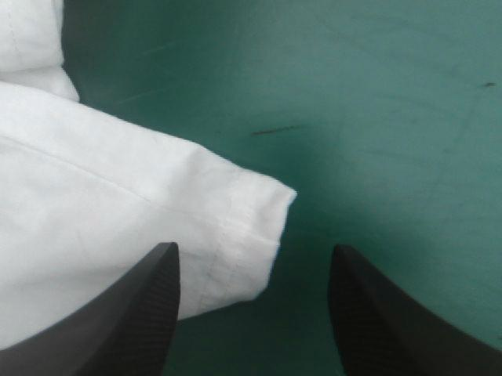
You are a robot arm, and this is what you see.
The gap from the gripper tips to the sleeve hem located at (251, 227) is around 0.02 metres.
